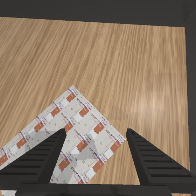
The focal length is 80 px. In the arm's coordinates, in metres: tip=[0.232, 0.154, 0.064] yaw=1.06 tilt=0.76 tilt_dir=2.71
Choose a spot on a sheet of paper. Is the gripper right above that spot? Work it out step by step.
Sheet of paper: at (80, 142)
Spot straight below the gripper: (101, 126)
Error right in the image ≈ -0.054 m
Error up in the image ≈ -0.038 m
Image right, in the arm's axes = (cos(yaw), sin(yaw)) = (cos(1.06), sin(1.06)) = (0.489, 0.872)
Image up, in the arm's axes = (-sin(yaw), cos(yaw)) = (-0.872, 0.489)
Move = error right * image right + error up * image up = -0.054 * (0.489, 0.872) + (-0.038) * (-0.872, 0.489) = (0.007, -0.066) m
Target = tip + move = (0.232, 0.154) + (0.007, -0.066) = (0.239, 0.088) m
Length of the move = sqrt(0.007^2 + (-0.066)^2) = 0.066 m
Lined up (within 0.02 m)? 0.066 >= 0.02, so no
